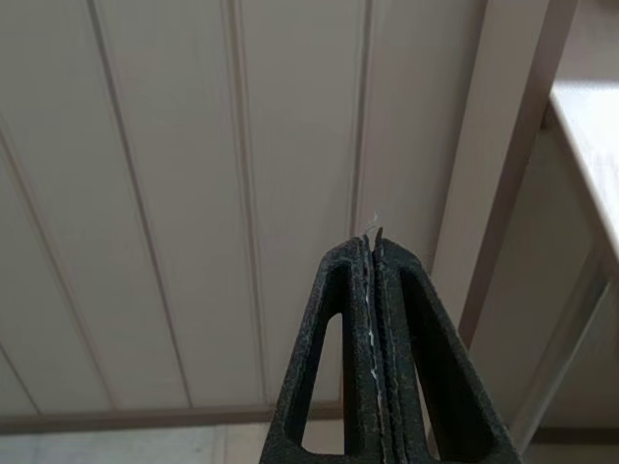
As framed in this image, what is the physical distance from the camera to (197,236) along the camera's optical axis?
782 mm

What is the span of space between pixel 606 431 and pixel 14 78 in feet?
3.33

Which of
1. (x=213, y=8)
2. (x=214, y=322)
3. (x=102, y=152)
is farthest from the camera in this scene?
(x=214, y=322)

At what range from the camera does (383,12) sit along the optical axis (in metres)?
0.60

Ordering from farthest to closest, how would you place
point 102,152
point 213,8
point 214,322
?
point 214,322 → point 102,152 → point 213,8

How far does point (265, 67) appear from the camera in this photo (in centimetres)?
63.4

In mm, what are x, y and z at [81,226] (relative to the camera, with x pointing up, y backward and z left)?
(6, -761, 271)

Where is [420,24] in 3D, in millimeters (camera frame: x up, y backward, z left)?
(191, -609, -101)

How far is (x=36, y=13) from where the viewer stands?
1.928ft

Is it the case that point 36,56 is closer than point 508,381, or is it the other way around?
point 36,56

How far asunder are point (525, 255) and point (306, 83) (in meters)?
0.33

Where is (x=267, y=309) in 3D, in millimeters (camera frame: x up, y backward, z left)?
(-109, -883, 60)

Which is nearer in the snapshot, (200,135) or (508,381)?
(200,135)

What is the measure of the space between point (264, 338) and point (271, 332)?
1.9 centimetres

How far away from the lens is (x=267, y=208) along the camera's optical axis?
75.7cm

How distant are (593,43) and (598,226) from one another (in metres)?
0.19

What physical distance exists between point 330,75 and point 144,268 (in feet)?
1.15

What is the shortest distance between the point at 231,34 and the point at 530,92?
0.960 feet

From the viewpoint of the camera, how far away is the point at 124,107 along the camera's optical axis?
0.66 meters

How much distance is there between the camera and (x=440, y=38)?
2.034ft

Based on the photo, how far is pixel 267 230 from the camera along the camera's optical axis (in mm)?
780

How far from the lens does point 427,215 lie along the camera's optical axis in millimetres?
773

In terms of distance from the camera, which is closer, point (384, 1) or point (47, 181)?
point (384, 1)
